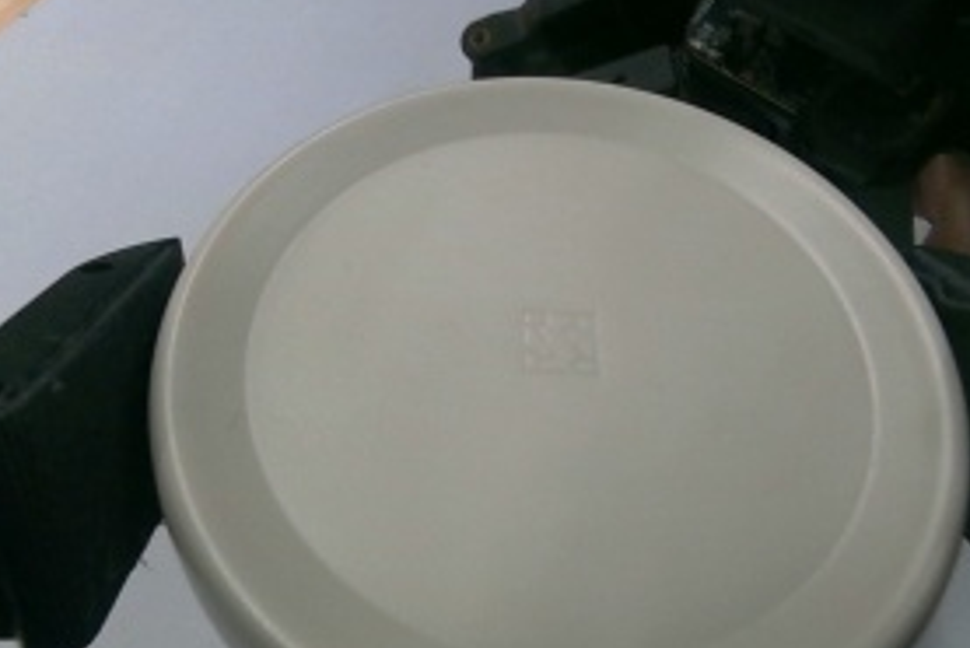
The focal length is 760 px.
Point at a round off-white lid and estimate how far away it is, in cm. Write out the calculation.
Location: (558, 411)
Opposite edges: (155, 425), (964, 425)
Apparent size = 964 − 155 = 809 px
Physical size ≈ 7.7 cm
Distance = focal length × physical size / apparent size = 760 × 7.7 / 809 = 7.2 cm
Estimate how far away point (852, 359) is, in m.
0.077
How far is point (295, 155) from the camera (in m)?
0.086
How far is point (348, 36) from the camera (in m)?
0.404
